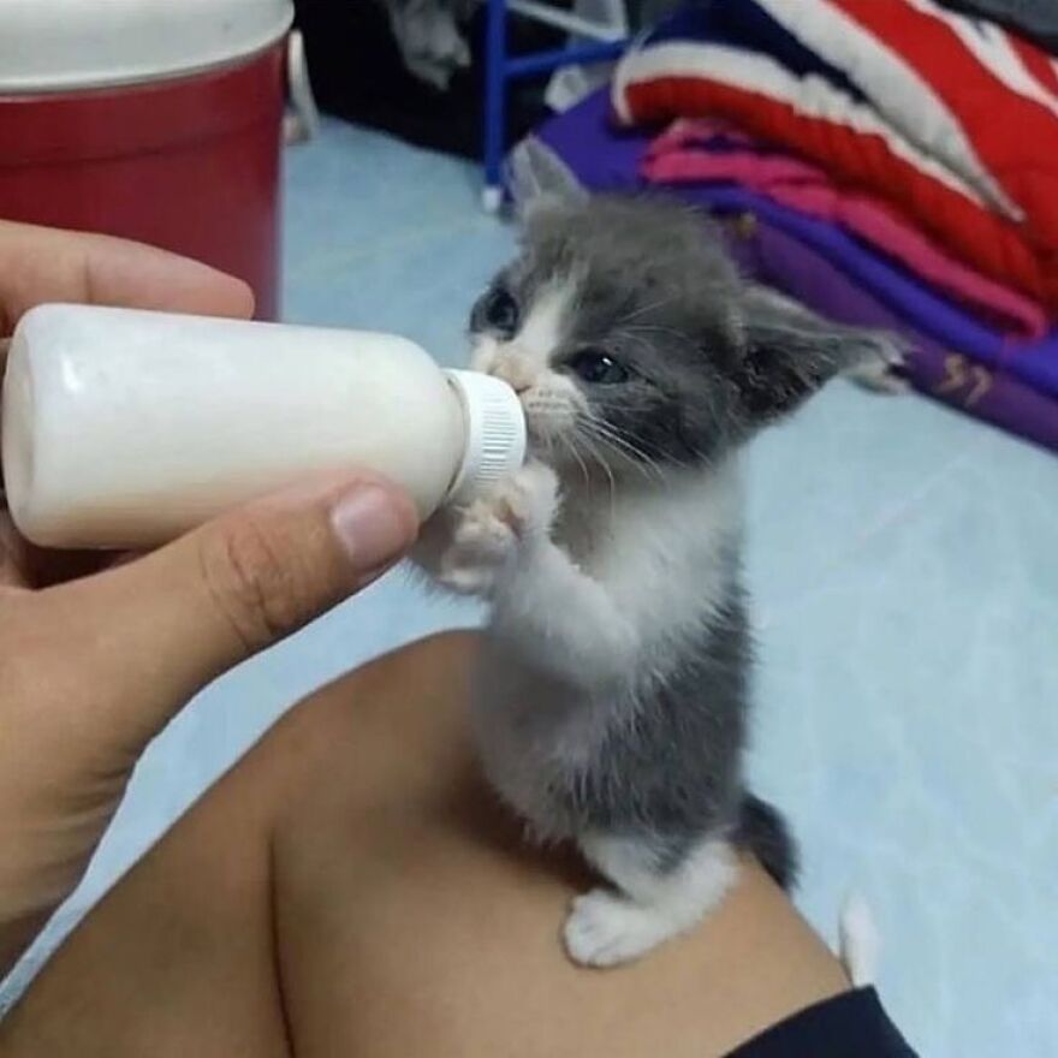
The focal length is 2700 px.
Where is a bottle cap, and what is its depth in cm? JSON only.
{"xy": [487, 433], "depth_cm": 50.4}
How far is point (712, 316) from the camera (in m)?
0.595
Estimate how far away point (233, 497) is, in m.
0.478
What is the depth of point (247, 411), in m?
0.472
